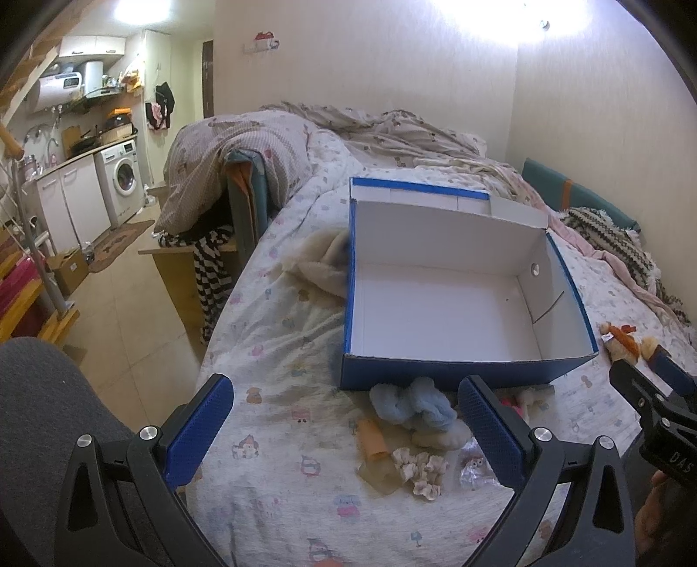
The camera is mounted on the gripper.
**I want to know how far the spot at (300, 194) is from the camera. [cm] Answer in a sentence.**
Relative to the camera, the spot at (300, 194) sits at a depth of 66.8 cm.

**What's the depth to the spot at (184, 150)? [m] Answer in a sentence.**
The depth of the spot at (184, 150) is 0.631 m.

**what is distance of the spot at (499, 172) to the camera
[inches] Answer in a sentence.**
The distance from the camera to the spot at (499, 172) is 39.7 in.

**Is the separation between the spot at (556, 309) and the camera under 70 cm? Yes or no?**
Yes.

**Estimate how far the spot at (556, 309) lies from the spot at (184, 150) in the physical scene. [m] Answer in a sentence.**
The Euclidean distance from the spot at (184, 150) to the spot at (556, 309) measures 1.004 m.

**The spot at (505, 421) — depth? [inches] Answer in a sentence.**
Seen from the camera, the spot at (505, 421) lies at a depth of 2.8 in.

